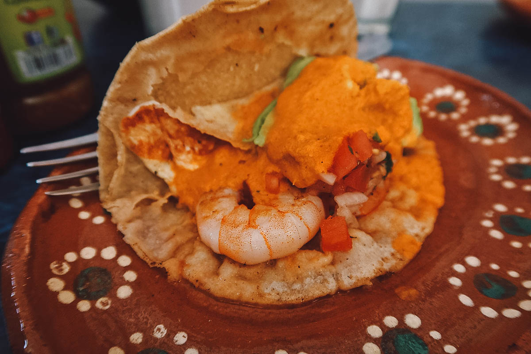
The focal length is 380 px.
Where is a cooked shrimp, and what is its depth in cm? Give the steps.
Location: (257, 225)
Opposite edges: (197, 226), (319, 224)
Size in the image = √((319 − 197)² + (226 − 224)²) = 122 px
Actual size ≈ 4.3 cm
Depth = focal length × actual size / size in the image = 380 × 4.3 / 122 = 13.4 cm
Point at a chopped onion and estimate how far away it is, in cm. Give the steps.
Location: (350, 199)
Opposite edges: (334, 199), (367, 197)
Size in the image = √((367 − 334)² + (199 − 197)²) = 33 px
Actual size ≈ 1.3 cm
Depth = focal length × actual size / size in the image = 380 × 1.3 / 33 = 15.0 cm
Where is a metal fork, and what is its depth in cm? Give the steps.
Location: (66, 161)
Opposite edges: (20, 151), (97, 169)
Size in the image = √((97 − 20)² + (169 − 151)²) = 79 px
Actual size ≈ 3.3 cm
Depth = focal length × actual size / size in the image = 380 × 3.3 / 79 = 15.9 cm
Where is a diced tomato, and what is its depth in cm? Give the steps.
Location: (344, 159)
Opposite edges: (339, 178), (347, 139)
Size in the image = √((347 − 339)² + (178 − 139)²) = 40 px
Actual size ≈ 1.5 cm
Depth = focal length × actual size / size in the image = 380 × 1.5 / 40 = 14.2 cm
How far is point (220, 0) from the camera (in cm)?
13.3
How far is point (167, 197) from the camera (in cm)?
15.8
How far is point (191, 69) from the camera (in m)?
0.15
